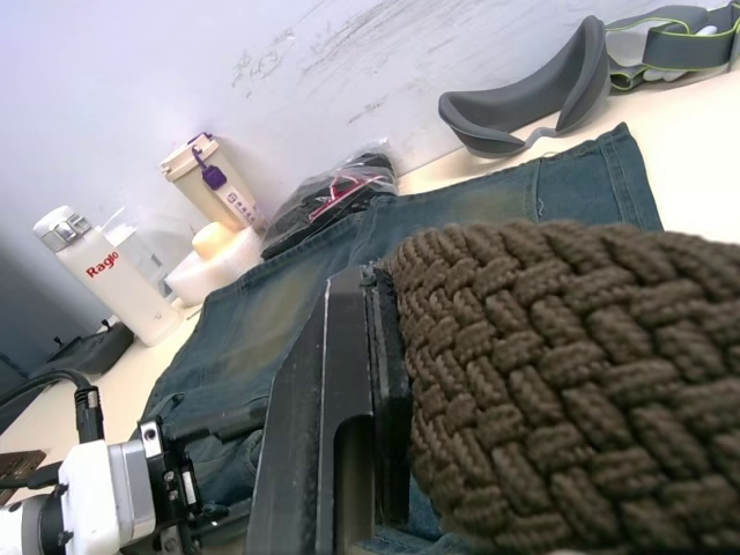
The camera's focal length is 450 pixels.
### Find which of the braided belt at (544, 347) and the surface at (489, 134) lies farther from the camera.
surface at (489, 134)

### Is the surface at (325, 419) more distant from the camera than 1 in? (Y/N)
Y

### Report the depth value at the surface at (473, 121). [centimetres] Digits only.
56.3

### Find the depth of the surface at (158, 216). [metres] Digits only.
0.817

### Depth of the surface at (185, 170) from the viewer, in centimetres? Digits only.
66.0

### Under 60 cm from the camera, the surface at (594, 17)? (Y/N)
Y

